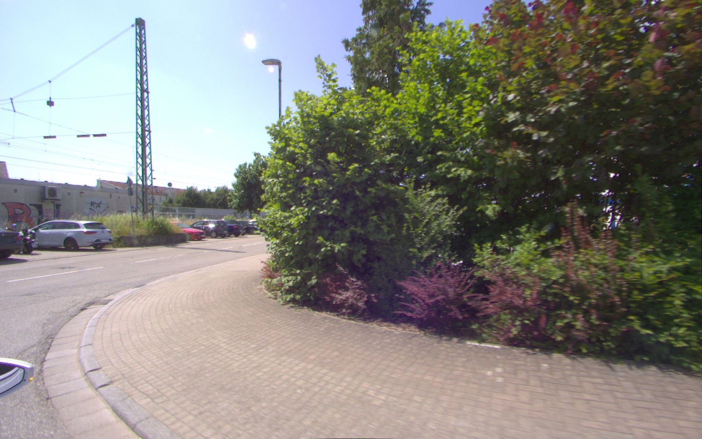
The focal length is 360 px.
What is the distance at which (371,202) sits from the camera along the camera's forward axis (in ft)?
18.2

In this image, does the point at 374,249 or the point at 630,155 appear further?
the point at 374,249

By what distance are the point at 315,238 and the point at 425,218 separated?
6.40ft

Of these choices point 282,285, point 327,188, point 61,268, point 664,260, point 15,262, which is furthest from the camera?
point 15,262

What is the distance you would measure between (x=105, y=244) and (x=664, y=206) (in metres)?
21.8

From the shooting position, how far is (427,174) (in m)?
6.23

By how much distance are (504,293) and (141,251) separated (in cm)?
1682

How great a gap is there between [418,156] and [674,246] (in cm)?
370

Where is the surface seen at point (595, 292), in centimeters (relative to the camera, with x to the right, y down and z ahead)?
(242, 64, 357)

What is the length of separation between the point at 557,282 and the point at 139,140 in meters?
24.5

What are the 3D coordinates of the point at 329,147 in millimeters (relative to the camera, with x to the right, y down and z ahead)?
(-355, -1233, 5889)

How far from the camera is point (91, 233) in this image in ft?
56.3

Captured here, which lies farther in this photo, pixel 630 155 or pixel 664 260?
pixel 630 155

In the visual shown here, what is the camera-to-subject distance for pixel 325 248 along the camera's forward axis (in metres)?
5.92

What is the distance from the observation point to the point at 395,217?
17.8ft

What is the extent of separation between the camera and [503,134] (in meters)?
5.50

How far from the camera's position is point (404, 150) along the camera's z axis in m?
6.38

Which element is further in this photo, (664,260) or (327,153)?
(327,153)

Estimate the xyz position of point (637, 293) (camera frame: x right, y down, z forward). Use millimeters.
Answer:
(2761, 621, 3471)

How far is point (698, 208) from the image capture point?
4.06 m

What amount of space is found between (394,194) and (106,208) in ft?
87.4

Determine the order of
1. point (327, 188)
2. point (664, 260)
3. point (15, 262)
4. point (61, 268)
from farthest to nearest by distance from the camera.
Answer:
point (15, 262) > point (61, 268) > point (327, 188) > point (664, 260)

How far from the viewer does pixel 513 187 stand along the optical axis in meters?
5.14
